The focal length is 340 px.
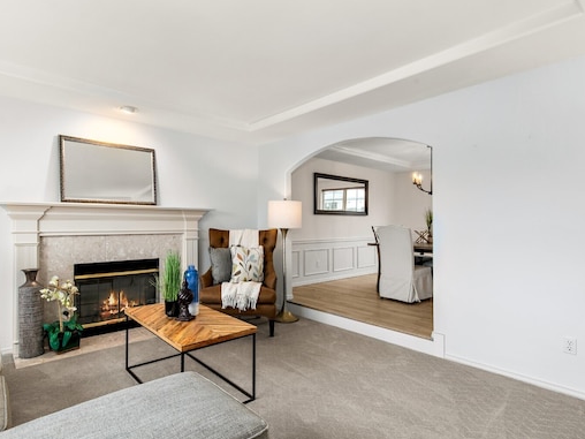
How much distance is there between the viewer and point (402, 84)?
2.84 meters

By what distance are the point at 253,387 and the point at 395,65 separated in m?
2.57

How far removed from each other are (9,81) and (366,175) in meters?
5.92

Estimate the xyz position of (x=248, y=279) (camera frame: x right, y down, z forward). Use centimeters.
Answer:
(-50, 66, 369)

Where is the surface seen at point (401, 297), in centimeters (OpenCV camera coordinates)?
(144, 105, 466)

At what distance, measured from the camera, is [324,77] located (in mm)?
2867

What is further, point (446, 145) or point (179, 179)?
point (179, 179)

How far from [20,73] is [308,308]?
3.66 meters

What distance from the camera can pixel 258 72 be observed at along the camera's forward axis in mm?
2718

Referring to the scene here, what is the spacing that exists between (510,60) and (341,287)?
12.8 ft

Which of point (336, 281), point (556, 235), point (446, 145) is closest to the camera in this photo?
point (556, 235)

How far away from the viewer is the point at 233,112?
12.1ft

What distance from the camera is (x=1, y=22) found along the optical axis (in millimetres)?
1907

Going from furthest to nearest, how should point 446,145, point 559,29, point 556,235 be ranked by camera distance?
1. point 446,145
2. point 556,235
3. point 559,29

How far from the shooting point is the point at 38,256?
9.80 ft

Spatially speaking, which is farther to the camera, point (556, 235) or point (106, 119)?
point (106, 119)

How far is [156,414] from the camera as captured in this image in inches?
41.2

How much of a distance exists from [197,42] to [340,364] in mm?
2676

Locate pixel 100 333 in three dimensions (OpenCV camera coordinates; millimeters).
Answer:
(-2035, 1206, 3387)

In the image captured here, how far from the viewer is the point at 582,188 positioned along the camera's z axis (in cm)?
244

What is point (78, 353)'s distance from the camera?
288 cm

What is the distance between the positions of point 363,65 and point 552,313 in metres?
2.27

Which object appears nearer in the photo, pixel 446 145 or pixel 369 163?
pixel 446 145
